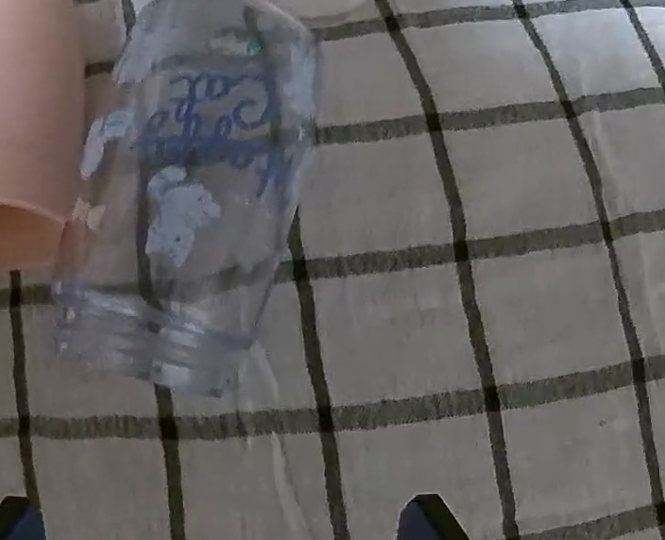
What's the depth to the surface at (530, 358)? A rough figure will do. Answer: approximately 196 mm
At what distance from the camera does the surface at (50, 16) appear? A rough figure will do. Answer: approximately 194 mm
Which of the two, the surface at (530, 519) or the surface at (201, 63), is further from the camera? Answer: the surface at (530, 519)
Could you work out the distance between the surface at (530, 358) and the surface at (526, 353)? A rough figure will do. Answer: approximately 2 mm
